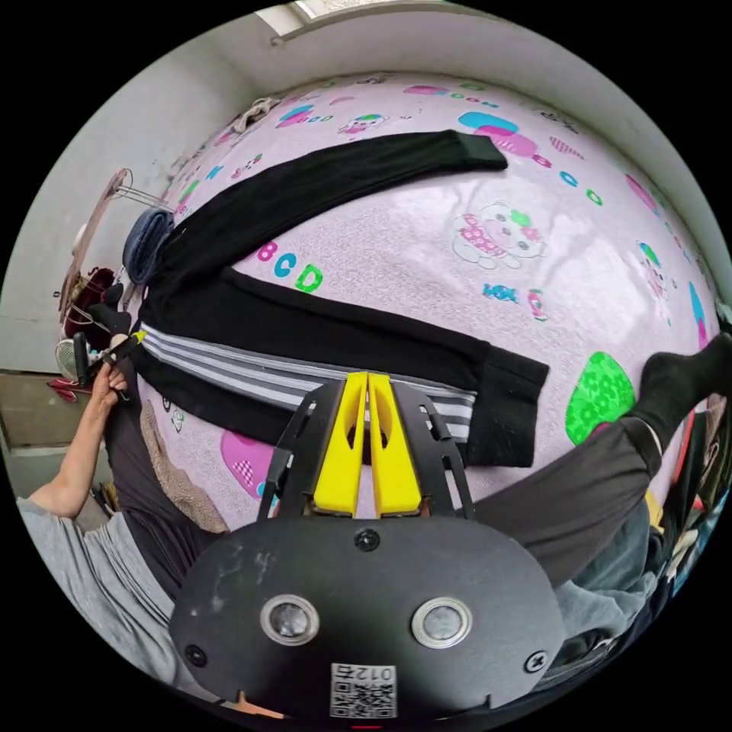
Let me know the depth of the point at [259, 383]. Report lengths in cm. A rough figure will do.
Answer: 31 cm
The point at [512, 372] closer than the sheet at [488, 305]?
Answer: yep
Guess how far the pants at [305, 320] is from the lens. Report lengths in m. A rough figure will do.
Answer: 0.29 m
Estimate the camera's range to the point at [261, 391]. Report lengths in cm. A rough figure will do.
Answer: 30 cm
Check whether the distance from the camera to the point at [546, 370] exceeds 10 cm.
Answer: yep
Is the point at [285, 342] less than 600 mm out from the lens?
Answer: yep
